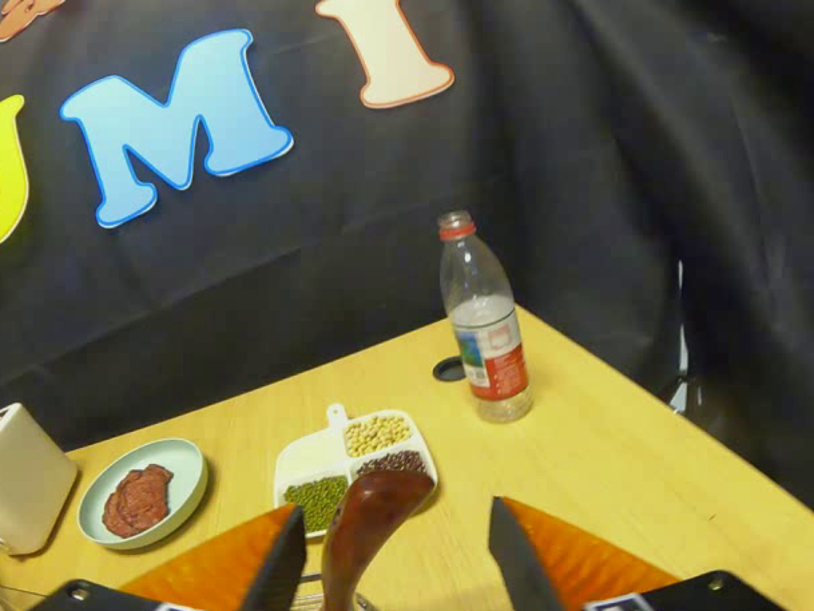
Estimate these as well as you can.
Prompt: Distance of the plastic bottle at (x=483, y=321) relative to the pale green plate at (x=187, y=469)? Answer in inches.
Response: about 15.5 in

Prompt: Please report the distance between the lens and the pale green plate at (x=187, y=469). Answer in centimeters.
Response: about 45.5 cm

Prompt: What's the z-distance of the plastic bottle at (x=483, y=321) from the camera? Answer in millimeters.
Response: about 352 mm

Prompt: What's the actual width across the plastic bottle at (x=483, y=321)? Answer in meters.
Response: about 0.057 m

